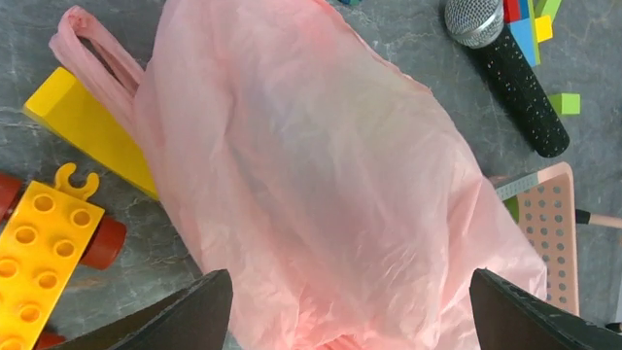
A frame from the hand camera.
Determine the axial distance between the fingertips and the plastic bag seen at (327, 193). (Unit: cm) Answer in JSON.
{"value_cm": 4.3}
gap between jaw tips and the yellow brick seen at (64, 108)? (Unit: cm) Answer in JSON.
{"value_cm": 16.1}
